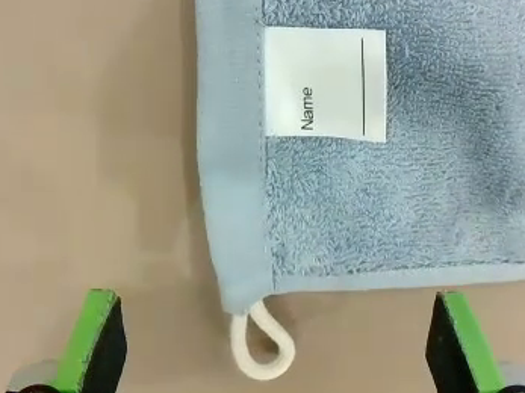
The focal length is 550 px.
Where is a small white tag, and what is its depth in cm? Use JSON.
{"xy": [324, 73], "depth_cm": 15.1}
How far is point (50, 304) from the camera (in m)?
0.166
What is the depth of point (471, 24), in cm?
15.0
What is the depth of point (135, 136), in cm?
15.2
